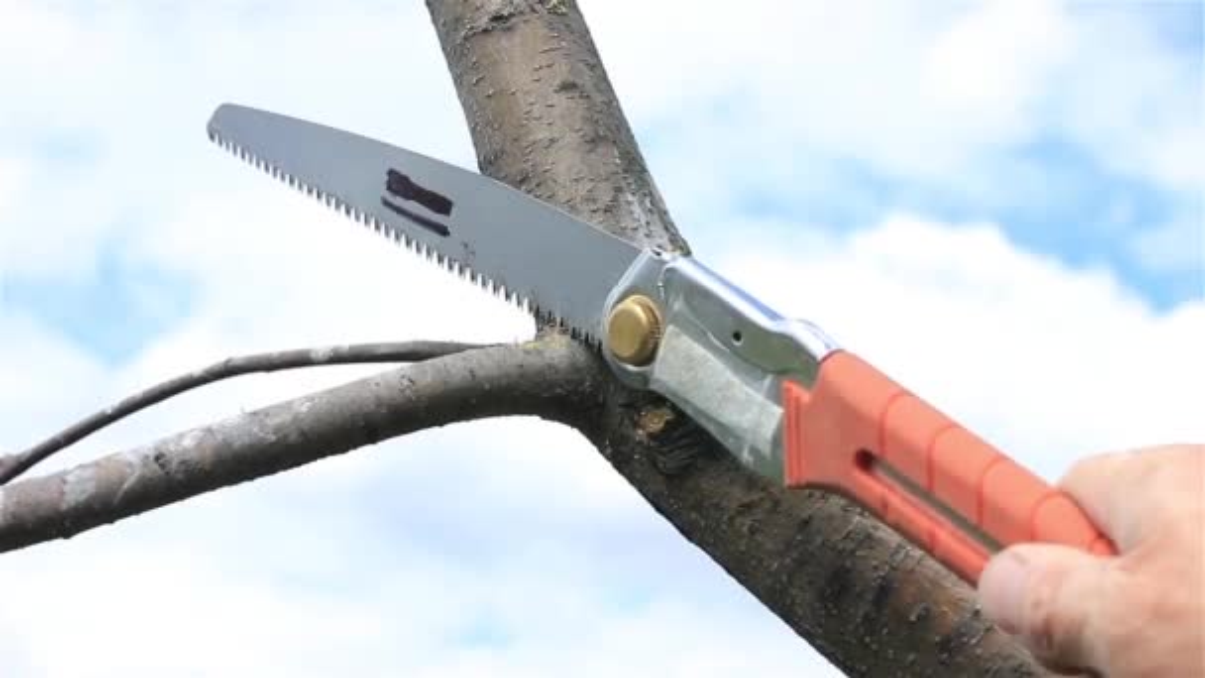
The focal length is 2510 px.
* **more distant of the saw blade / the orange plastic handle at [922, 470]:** saw blade
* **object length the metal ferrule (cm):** 9
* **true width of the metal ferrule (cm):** 5
